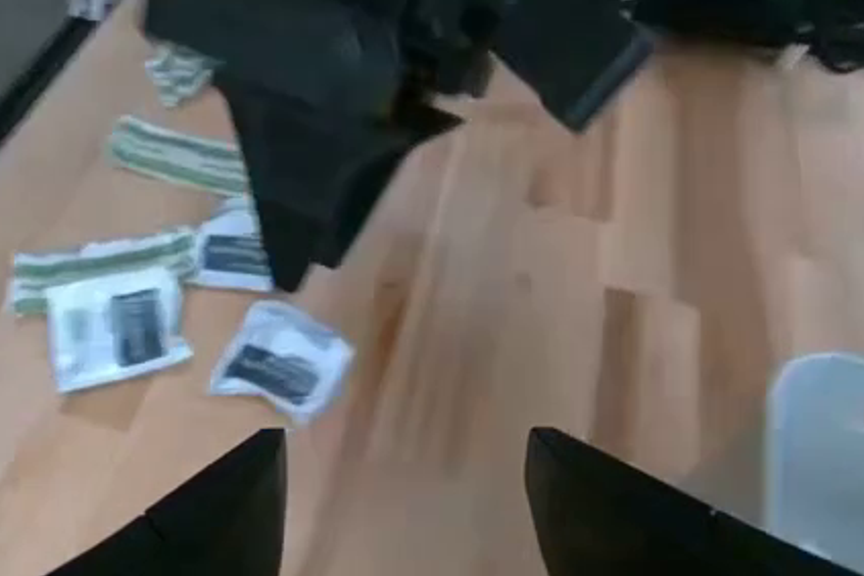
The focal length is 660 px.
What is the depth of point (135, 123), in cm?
35.7
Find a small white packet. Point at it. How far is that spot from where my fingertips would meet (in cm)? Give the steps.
Where the fingertips would meet: at (418, 452), depth ~ 10.9 cm
Small white packet: at (111, 311), depth ~ 28.9 cm
Forward = object depth - fingertip depth = 28.9 - 10.9 = 18.0 cm
Right of the fingertips ~ -11.7 cm
Down from the fingertips ~ -3.1 cm
Total distance = sqrt(forward**2 + right**2 + down**2) = sqrt(18.0**2 + (-11.7)**2 + (-3.1)**2) = 21.7 cm
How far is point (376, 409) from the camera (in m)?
0.276
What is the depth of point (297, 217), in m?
0.224
